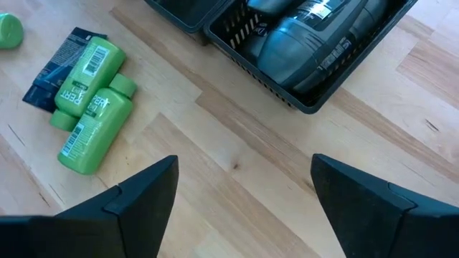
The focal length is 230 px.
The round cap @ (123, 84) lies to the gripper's left.
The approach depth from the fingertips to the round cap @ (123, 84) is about 13.1cm.
